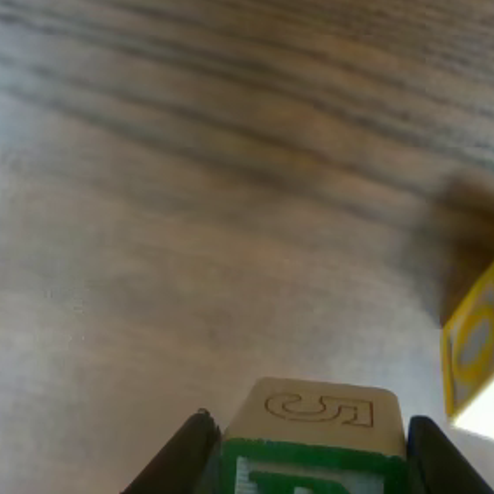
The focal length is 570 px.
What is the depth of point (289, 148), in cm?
12.3
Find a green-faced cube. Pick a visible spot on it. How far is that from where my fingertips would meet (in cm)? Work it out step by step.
Where the fingertips would meet: pixel (307, 445), depth: about 9.5 cm
Green-faced cube: pixel (316, 447), depth: about 7.7 cm
Forward = object depth - fingertip depth = 7.7 - 9.5 = -1.8 cm
Right of the fingertips: about 0.1 cm
Down from the fingertips: about -0.6 cm
Total distance = sqrt(forward^2 + right^2 + down^2) = sqrt((-1.8)^2 + 0.1^2 + (-0.6)^2) = 1.9 cm
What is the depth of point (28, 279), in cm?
15.9
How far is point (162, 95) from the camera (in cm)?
11.9
